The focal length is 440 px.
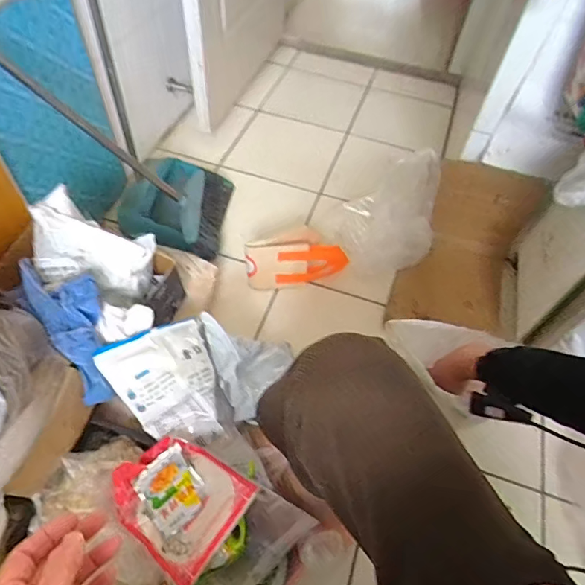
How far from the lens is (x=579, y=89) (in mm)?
672

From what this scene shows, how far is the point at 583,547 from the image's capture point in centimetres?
73.7

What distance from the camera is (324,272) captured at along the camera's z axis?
3.395 ft

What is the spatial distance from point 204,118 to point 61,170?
1.508ft

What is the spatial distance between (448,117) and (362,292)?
77.5 centimetres

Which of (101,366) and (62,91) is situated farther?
(62,91)

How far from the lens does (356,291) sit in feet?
3.417

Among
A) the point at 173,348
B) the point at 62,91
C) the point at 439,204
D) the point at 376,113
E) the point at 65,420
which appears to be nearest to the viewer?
the point at 65,420

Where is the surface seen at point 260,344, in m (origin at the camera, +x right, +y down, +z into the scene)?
(-0.065, 0.106, 0.895)

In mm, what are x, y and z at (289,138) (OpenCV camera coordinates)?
(-8, -489, 1406)

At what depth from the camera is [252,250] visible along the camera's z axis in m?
0.976

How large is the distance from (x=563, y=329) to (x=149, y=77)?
1.156m

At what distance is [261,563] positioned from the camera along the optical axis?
0.630 metres

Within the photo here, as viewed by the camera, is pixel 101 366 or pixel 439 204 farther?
pixel 439 204

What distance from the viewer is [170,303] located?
35.40 inches

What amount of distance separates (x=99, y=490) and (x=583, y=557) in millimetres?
797

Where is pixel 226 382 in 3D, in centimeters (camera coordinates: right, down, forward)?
(-10.5, 14.4, 70.7)

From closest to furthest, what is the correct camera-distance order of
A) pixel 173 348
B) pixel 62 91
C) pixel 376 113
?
pixel 173 348
pixel 62 91
pixel 376 113

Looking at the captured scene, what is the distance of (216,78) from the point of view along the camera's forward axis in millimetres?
1256

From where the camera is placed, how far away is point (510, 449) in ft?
2.628

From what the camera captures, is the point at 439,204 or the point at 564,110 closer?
the point at 564,110

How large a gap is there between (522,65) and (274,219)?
1.986ft

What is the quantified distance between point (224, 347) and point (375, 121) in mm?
1211
